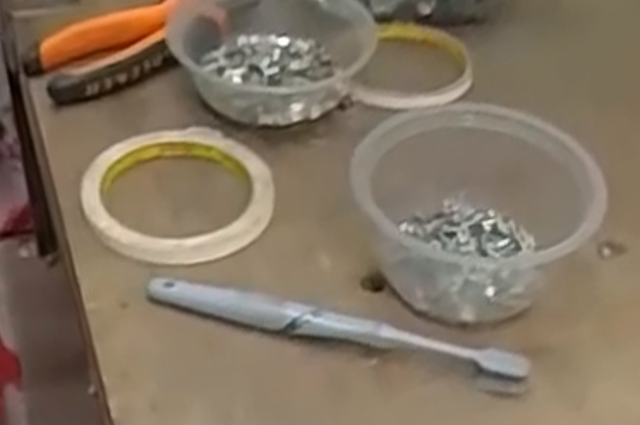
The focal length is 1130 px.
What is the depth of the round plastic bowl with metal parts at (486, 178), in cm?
55.3
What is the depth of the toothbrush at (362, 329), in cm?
52.2
